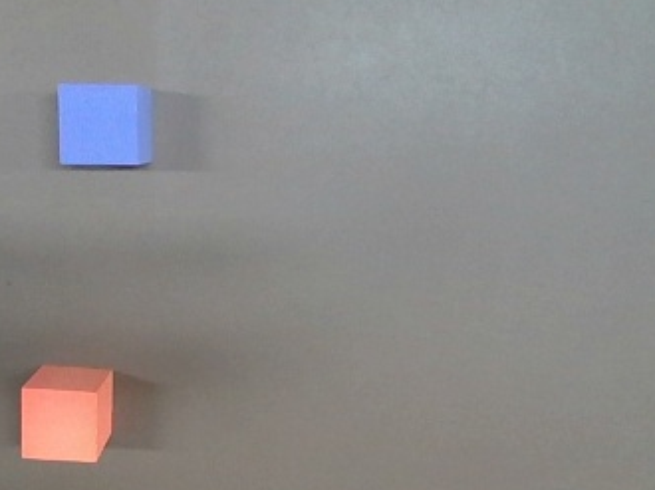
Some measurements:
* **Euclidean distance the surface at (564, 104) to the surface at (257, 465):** 0.404 m
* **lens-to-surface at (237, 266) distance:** 0.650 m
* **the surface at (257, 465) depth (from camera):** 0.680 m
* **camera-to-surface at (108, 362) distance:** 0.659 m
